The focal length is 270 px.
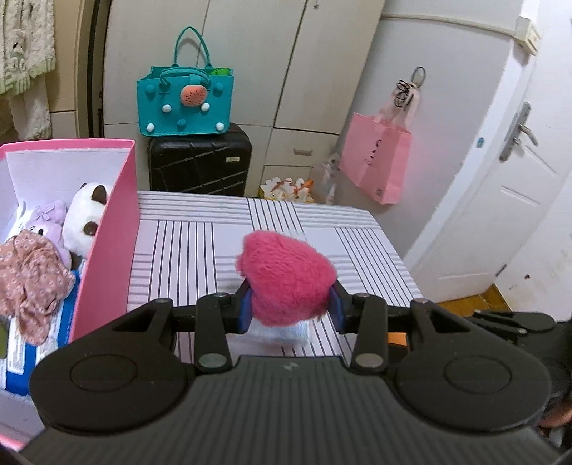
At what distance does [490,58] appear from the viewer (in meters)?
0.480

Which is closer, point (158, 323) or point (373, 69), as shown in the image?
point (158, 323)

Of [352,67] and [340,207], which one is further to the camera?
[352,67]

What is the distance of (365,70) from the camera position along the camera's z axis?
3.443 ft

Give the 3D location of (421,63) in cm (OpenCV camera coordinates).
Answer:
(46.9, -55.8, 74.7)

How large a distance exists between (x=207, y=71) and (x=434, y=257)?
41.48 inches

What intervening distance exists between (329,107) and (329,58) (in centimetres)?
23.0

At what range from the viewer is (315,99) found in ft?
3.483

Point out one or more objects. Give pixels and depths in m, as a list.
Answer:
- pink box [107, 257]: 0.162 m
- teal felt bag [186, 101]: 0.676 m
- white panda plush [88, 218]: 0.205 m
- black suitcase [200, 166]: 0.832 m
- pink paper bag [379, 160]: 0.881 m
- striped tablecloth [200, 250]: 0.300 m

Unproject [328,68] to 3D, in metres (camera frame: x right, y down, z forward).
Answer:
(0.160, -0.632, 0.974)

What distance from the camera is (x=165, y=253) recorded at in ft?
0.922

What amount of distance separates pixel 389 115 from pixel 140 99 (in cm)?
84.1

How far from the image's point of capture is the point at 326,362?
0.060 metres

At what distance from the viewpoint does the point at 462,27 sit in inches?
21.36

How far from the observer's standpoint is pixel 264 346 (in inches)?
9.07

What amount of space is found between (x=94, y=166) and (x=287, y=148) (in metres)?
1.007

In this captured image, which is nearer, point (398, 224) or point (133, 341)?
point (133, 341)

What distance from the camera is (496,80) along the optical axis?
0.483 m
